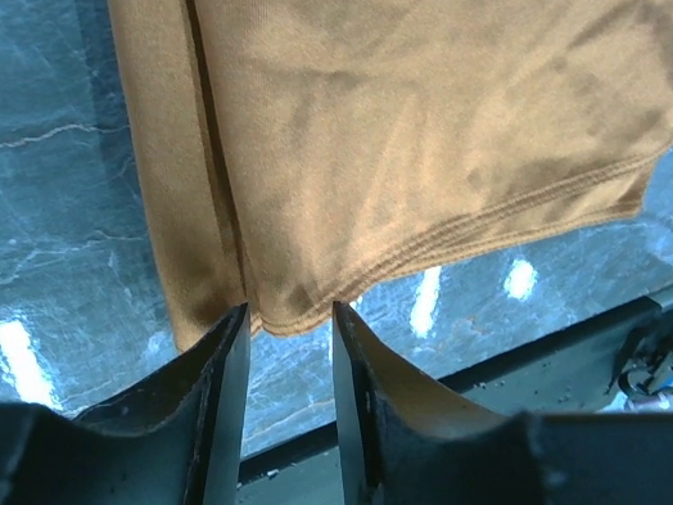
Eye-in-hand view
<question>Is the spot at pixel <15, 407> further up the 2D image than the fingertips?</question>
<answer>no</answer>
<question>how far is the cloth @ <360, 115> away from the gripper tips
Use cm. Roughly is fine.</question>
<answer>6</answer>
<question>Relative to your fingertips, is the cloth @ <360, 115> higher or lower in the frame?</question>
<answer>higher</answer>
